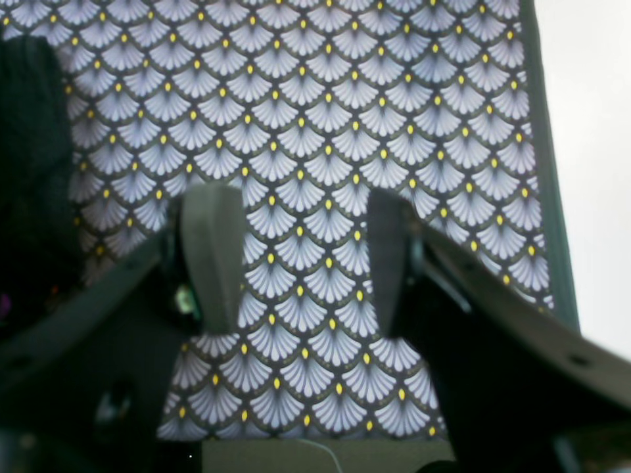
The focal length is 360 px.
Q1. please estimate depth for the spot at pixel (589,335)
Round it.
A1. 24 cm

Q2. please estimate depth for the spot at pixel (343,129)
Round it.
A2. 25 cm

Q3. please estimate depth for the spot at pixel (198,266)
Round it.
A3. 9 cm

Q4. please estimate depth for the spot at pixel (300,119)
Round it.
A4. 25 cm

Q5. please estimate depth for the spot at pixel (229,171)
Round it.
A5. 25 cm

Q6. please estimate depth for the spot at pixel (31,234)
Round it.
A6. 21 cm

